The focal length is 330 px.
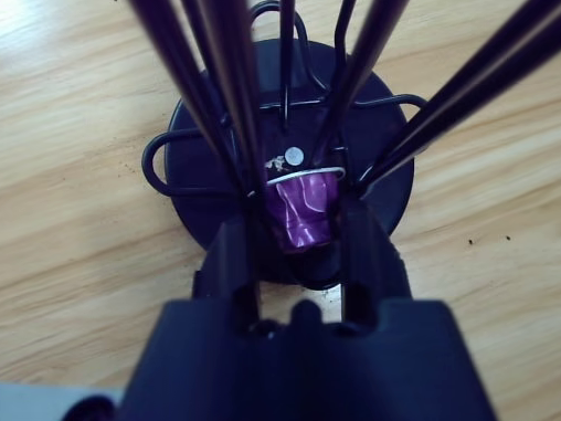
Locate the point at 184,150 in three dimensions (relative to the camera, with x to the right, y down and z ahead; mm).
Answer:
(-41, -26, 147)

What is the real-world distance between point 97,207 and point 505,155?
7.64 inches

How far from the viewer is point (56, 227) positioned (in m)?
0.15

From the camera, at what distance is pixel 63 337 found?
14.7cm

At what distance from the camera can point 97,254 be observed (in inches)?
5.93

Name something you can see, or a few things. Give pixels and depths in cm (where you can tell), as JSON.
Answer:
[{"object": "small purple capsule", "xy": [304, 209], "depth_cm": 10.5}, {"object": "rack", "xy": [289, 164]}]

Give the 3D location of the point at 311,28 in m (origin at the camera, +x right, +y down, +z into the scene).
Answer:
(0.016, -0.089, 0.164)

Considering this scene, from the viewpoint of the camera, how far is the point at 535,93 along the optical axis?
159mm

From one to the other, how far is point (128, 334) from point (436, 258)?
0.14 metres

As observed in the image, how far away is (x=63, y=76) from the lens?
160 millimetres

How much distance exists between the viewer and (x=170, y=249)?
15.1cm

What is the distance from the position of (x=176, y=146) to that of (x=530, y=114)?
0.17 meters

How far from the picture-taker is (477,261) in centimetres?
14.9

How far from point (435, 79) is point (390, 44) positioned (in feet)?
0.09

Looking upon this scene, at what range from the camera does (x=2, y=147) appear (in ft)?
0.51
